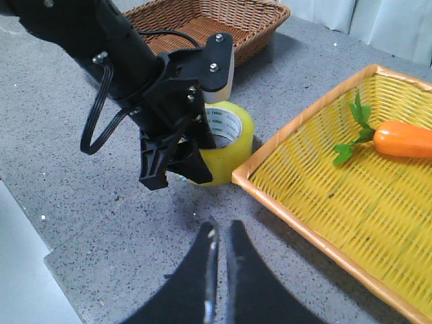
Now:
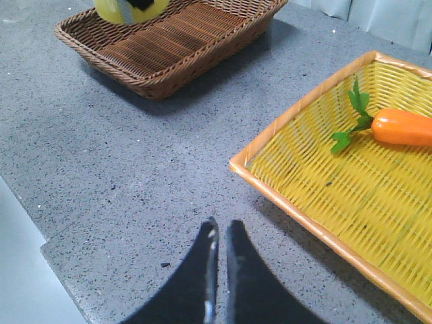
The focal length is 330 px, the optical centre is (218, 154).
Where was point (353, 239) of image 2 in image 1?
[356, 251]
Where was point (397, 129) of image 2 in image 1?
[399, 141]
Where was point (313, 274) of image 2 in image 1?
[316, 286]
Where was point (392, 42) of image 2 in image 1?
[393, 55]
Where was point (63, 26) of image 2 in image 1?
hidden
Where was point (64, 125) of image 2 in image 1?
[69, 136]
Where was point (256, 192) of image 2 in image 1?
[258, 203]
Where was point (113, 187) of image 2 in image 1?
[117, 198]
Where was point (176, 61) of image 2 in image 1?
hidden
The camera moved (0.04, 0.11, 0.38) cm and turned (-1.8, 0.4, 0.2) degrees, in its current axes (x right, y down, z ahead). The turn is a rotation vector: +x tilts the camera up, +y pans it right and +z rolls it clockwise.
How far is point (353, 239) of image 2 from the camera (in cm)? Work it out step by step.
Match in image 1: (356, 251)
Lens distortion: small
Corrected for the turn = (356, 251) rotated by (1.8, -0.4, -0.2) degrees = (352, 239)
Disparity in x = 352 - 353 = -1 px, too small to triangulate
Estimated depth ≈ 33.0 cm
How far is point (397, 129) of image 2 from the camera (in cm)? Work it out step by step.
Match in image 1: (399, 141)
Lens distortion: small
Corrected for the turn = (399, 141) rotated by (1.8, -0.4, -0.2) degrees = (396, 130)
Disparity in x = 396 - 397 = -1 px, too small to triangulate
Estimated depth ≈ 38.5 cm
